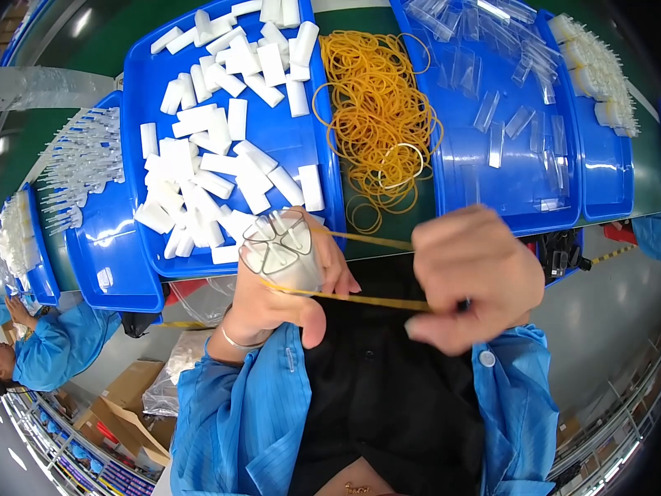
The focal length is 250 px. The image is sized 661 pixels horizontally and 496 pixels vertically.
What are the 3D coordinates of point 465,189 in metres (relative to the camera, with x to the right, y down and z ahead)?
(0.151, -0.064, 0.247)

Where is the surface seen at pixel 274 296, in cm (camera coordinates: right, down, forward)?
(-3.6, 3.1, 16.0)

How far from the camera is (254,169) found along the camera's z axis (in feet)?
0.76

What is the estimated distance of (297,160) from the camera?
0.809ft

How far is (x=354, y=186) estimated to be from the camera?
25.8 centimetres

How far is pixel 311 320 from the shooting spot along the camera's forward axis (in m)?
0.13

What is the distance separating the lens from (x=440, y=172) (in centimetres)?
22.6

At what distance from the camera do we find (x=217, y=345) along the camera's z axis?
0.29 meters

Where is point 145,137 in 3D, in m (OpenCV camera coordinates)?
(-0.218, -0.137, 0.223)

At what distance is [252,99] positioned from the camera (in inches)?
8.84

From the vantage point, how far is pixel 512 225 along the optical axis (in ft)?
0.80

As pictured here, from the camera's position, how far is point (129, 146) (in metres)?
0.22

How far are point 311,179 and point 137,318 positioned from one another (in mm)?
771

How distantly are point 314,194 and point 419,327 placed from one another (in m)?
0.16

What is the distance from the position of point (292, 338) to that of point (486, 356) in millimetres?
197

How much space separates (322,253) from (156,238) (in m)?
0.23
